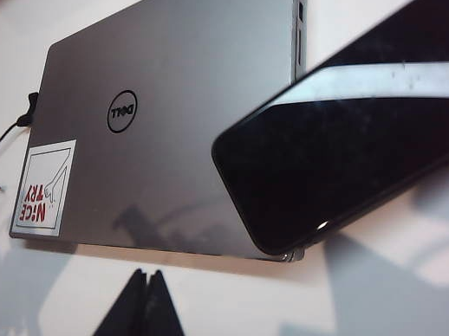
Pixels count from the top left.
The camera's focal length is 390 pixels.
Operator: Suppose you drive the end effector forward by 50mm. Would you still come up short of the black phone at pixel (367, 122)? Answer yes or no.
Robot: yes
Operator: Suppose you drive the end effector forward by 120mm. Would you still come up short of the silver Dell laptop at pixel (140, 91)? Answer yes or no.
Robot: yes
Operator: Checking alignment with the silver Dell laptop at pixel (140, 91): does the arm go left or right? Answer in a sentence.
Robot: Aligning the TCP with the silver Dell laptop at pixel (140, 91) requires a shift to the left.
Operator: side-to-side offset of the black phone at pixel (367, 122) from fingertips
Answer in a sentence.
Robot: Laterally, the black phone at pixel (367, 122) lies away from the gripper tips by 10cm right.
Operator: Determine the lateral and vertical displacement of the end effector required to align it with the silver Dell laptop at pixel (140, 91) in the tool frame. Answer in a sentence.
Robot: To center the silver Dell laptop at pixel (140, 91) on the tool axis, the gripper moves 4cm left and 6cm down.
